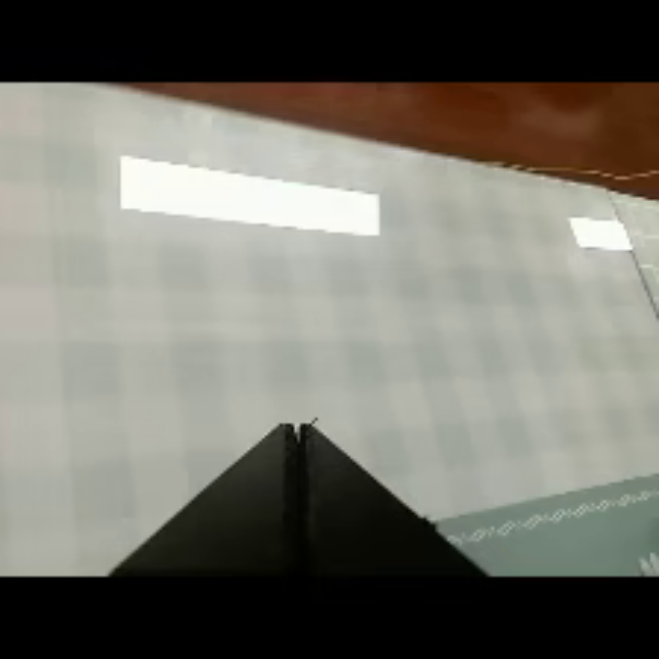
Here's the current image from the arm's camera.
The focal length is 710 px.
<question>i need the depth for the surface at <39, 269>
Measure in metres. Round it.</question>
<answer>0.47 m.</answer>
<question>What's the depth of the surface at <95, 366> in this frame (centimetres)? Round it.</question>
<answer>47 cm.</answer>
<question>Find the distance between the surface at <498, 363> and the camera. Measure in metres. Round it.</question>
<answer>0.67 m.</answer>
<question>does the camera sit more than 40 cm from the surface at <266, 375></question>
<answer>Yes.</answer>
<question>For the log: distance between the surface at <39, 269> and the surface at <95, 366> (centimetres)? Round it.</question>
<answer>7 cm.</answer>
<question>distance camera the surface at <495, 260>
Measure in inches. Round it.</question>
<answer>29 in.</answer>
